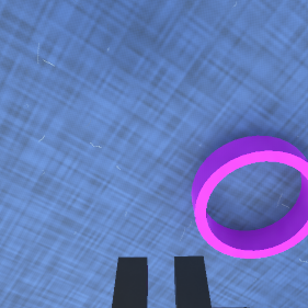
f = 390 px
Operator: Determine whether the spot at pixel <73, 121> is positioned at a distance of less than 500 mm from the camera. Yes or no?
Robot: yes
Operator: How far does the camera sit from the spot at pixel <33, 69>? Answer in a sentence.
Robot: It's roughly 246 mm from the lens.
Operator: How far away does the spot at pixel <306, 133> sit from the point where this was shot? Tell me briefly.
Robot: Approximately 270 mm.
Operator: What distance is the spot at pixel <51, 46> from the camera at? Tell me briefly.
Robot: Roughly 240 mm from the viewpoint.
